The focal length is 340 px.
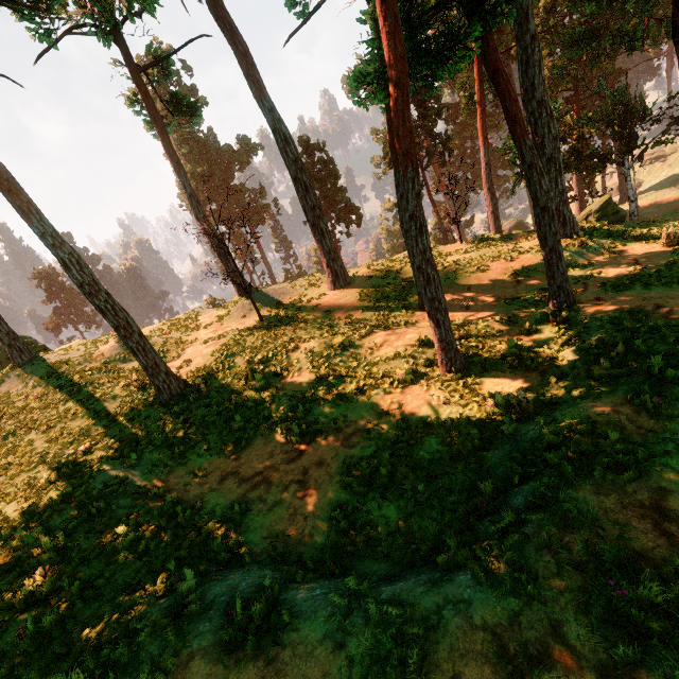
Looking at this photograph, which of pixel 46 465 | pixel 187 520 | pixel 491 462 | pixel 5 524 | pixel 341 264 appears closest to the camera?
pixel 491 462

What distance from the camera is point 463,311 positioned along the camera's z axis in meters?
14.7

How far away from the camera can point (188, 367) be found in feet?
50.9

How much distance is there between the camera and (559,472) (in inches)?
234

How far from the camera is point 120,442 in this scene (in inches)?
480

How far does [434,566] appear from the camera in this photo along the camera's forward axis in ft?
19.4

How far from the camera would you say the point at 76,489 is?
10.0 m

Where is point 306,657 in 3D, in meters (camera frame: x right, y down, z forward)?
(-0.44, 4.17, 4.45)

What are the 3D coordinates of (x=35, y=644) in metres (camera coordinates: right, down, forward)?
(-5.22, 5.24, 5.83)

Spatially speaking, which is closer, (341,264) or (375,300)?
(375,300)

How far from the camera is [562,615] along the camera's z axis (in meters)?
4.09

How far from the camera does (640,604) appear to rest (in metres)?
3.91

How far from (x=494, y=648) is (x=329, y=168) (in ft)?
165

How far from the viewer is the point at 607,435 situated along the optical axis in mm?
6129

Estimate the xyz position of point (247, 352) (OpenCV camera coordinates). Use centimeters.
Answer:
(-404, 58, 1496)

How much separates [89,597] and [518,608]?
7.77 meters

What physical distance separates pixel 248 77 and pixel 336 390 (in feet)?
52.1

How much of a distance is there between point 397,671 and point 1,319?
23.5m

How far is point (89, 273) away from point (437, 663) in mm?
13796

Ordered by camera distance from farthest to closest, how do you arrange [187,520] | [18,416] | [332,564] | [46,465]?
[18,416] → [46,465] → [187,520] → [332,564]

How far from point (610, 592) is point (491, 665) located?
1631mm

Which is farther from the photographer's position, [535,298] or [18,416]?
[18,416]
